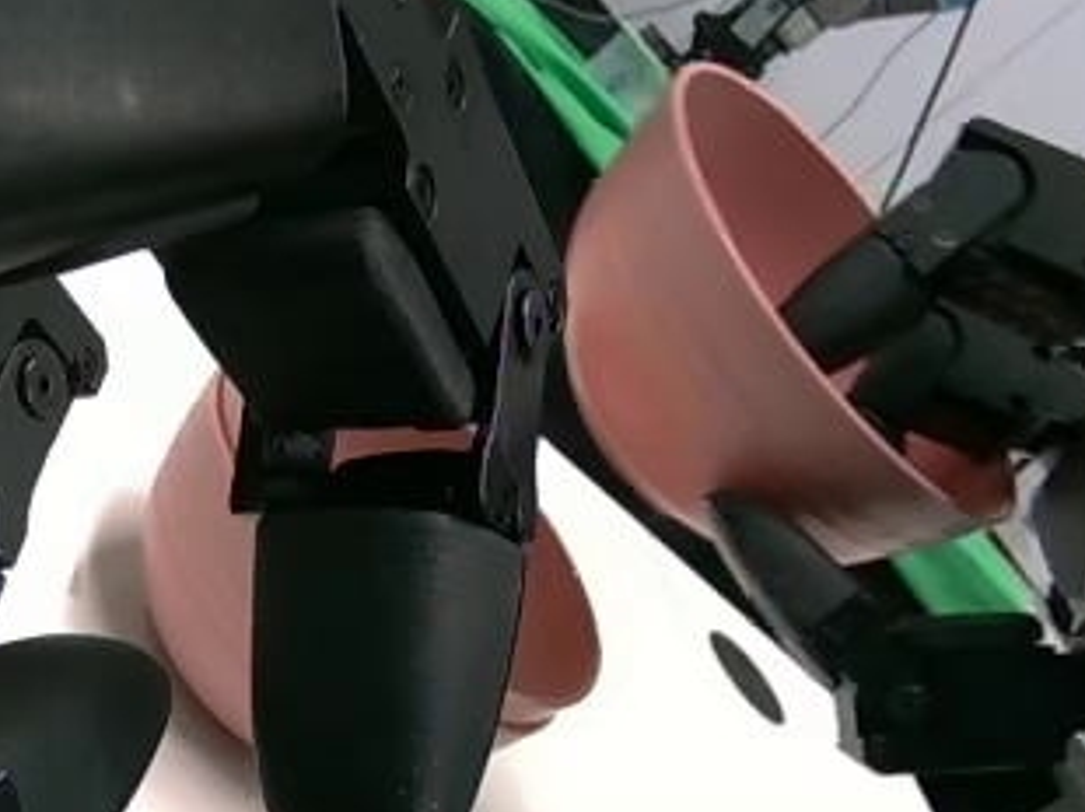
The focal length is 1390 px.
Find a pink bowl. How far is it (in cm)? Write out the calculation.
Pixel: (691, 267)
Opposite edges: (634, 142), (859, 557)
Size in the image = √((859 - 634)² + (557 - 142)²) = 472 px
Real size ≈ 9.8 cm
Distance = focal length · real size / size in the image = 1390 · 9.8 / 472 = 28.9 cm
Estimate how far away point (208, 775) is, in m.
0.325
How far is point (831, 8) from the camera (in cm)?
148.0
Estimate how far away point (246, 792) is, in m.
0.331
